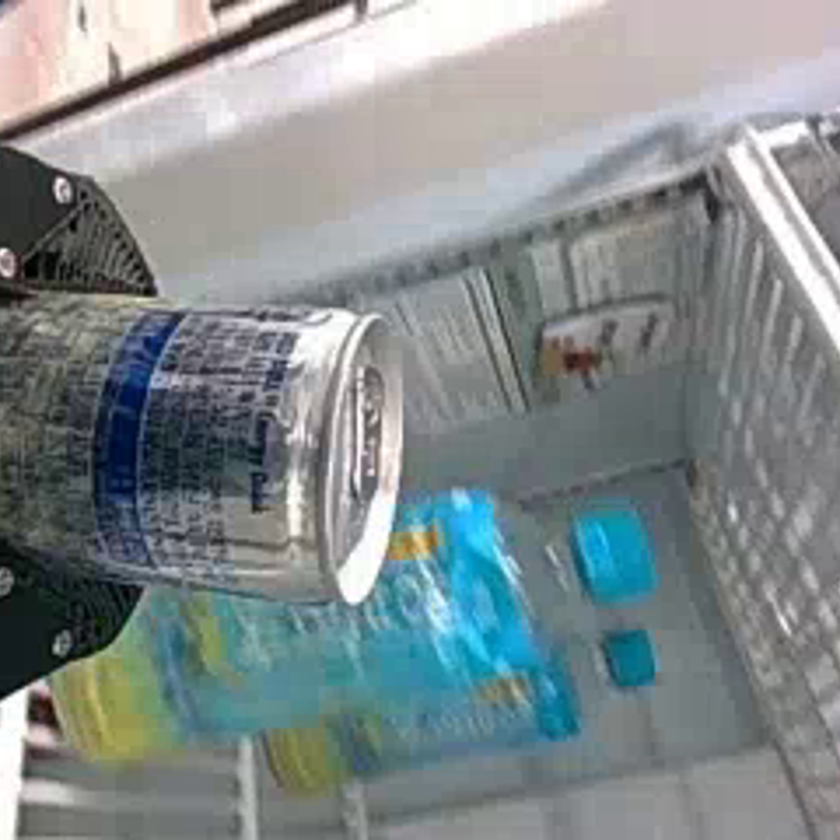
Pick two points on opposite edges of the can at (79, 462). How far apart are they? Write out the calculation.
Actual span ≈ 4.8 cm
Endpoints: (73, 569), (90, 296)
Span in the image = sqrt((90 - 73)^2 + (569 - 296)^2) = 274 px
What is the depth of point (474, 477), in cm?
46.3
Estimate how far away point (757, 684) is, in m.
0.491
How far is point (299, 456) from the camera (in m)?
0.115
